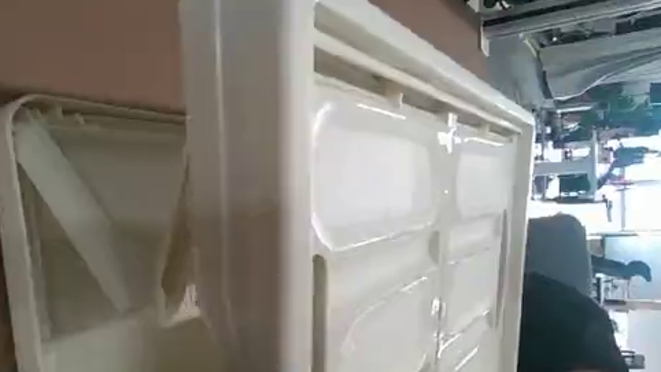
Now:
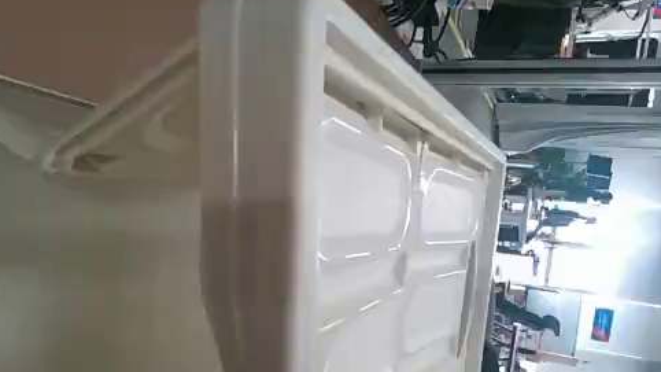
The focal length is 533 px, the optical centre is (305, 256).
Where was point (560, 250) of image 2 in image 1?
[633, 190]
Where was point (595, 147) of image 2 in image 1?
[656, 74]
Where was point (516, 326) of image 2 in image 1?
[599, 277]
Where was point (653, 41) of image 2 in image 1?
out of view
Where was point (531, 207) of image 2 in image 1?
[597, 151]
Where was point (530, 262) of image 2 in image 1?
[603, 209]
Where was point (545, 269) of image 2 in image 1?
[619, 213]
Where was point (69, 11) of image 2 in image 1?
[146, 16]
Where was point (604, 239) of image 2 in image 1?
out of view
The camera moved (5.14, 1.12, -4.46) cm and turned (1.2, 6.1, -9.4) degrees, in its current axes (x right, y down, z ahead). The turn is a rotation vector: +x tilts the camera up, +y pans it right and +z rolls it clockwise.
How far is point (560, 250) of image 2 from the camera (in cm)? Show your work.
Match in image 1: (633, 190)
Lens distortion: small
Without the rotation = (633, 190) rotated by (-1.2, -6.1, 9.4) degrees = (564, 251)
Disparity in x = 564 − 560 = 4 px, too small to triangulate
Estimated depth ≈ 647.8 cm
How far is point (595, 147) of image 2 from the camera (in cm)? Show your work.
Match in image 1: (656, 74)
Lens distortion: small
Without the rotation = (656, 74) rotated by (-1.2, -6.1, 9.4) degrees = (600, 148)
Disparity in x = 600 − 595 = 5 px, too small to triangulate
Estimated depth ≈ 695.7 cm
